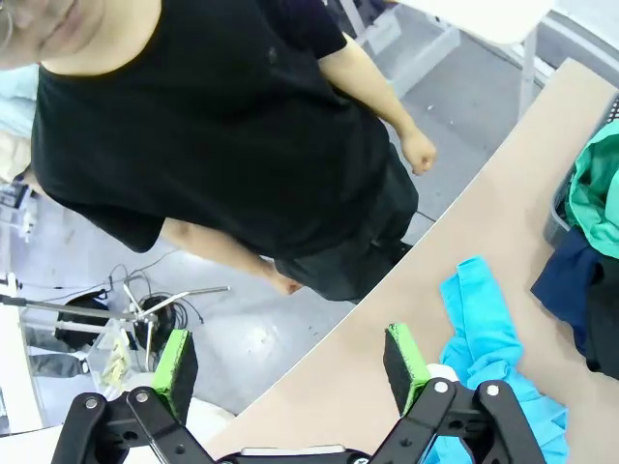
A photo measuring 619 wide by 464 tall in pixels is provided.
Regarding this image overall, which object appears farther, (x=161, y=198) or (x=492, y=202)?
(x=492, y=202)

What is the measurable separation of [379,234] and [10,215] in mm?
5741

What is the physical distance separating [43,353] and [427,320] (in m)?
2.488

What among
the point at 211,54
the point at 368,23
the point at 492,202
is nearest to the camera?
the point at 211,54

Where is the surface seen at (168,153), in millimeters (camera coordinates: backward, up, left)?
(-359, 94, 147)

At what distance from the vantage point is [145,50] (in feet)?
0.921

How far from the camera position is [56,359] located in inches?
75.68

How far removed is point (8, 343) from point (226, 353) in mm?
1176

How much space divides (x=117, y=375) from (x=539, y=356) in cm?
221.3

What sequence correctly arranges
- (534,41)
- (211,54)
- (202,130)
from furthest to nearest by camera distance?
(534,41) → (202,130) → (211,54)

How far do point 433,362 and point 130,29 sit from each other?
21.64 inches

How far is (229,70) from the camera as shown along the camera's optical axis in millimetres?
332

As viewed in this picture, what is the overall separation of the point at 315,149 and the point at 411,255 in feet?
0.701

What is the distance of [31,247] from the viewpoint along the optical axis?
11.187 ft

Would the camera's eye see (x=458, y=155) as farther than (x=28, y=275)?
No

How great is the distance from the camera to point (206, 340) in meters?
1.764

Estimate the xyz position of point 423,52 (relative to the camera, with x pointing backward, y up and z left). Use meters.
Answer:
(-1.424, 0.872, -0.564)

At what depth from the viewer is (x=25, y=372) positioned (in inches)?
48.10

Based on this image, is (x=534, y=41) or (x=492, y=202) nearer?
(x=492, y=202)

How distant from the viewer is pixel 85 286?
8.217 ft

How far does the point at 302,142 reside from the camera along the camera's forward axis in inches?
17.18

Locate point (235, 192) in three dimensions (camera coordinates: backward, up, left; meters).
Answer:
(-0.434, 0.057, 0.085)

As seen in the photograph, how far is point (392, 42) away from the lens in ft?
5.056
